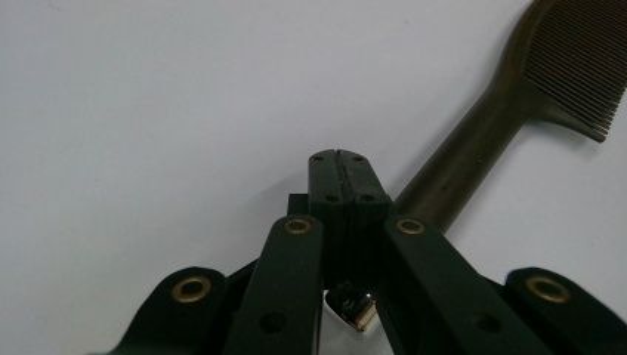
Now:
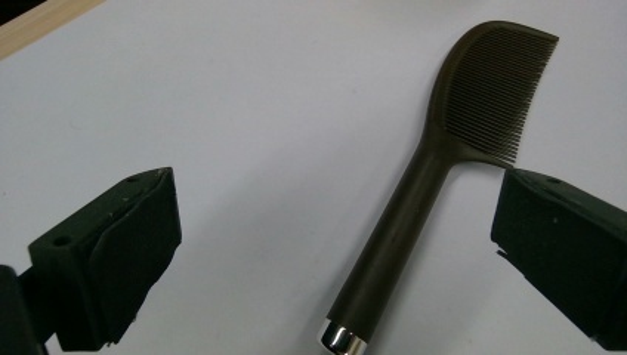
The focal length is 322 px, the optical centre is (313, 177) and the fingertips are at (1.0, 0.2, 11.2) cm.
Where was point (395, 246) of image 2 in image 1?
[445, 196]
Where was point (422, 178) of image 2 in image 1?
[489, 128]
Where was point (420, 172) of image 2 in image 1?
[488, 120]
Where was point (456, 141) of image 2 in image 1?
[537, 92]
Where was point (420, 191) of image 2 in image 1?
[485, 143]
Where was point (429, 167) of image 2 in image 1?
[497, 117]
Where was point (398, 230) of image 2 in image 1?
[451, 178]
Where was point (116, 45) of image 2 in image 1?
out of view
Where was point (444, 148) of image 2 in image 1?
[519, 98]
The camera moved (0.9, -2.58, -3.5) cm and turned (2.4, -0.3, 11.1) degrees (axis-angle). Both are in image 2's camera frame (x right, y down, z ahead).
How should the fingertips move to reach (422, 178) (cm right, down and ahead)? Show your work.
Match in image 1: (489, 128)
Lens distortion: small
Without the rotation = (489, 128) rotated by (-2.4, 0.3, -11.1) degrees = (478, 109)
Shift in y = 109 − 178 = -69 px
Pixels from centre = 109 − 177 = -68 px
Depth = (focal length × move down − pixels from centre × move ahead) ÷ shift = (322 × (-2.58) − (-68) × (-3.5)) ÷ (-69) = (-830.76 − 238) ÷ (-69) = -1068.76 ÷ (-69) = 15.5 cm
Right of the camera = (x − centre x) × depth ÷ focal length = (422 − 313) × 15.5 ÷ 322 = 5.2 cm
Down from the camera = (y − centre y) × depth ÷ focal length = (178 − 177) × 15.5 ÷ 322 = 0.0 cm
Offset = (right, down, depth) − fingertips = (5.2, 0.0, 15.5) − (1.0, 0.2, 11.2) = (4.2, -0.2, 4.3) cm
Between the fingers? no
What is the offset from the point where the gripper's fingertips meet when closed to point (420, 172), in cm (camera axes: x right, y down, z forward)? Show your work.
Match in image 1: (488, 120)
Lens distortion: small
Without the rotation = (488, 120) rotated by (-2.4, 0.3, -11.1) degrees = (476, 101)
Shift in y = 101 − 172 = -71 px
Pixels from centre = 101 − 177 = -76 px
Depth = (focal length × move down − pixels from centre × move ahead) ÷ shift = (322 × (-2.58) − (-76) × (-3.5)) ÷ (-71) = (-830.76 − 266) ÷ (-71) = -1096.76 ÷ (-71) = 15.4 cm
Right of the camera = (x − centre x) × depth ÷ focal length = (420 − 313) × 15.4 ÷ 322 = 5.1 cm
Down from the camera = (y − centre y) × depth ÷ focal length = (172 − 177) × 15.4 ÷ 322 = -0.2 cm
Offset = (right, down, depth) − fingertips = (5.1, -0.2, 15.4) − (1.0, 0.2, 11.2) = (4.1, -0.4, 4.2) cm
Between the fingers? no
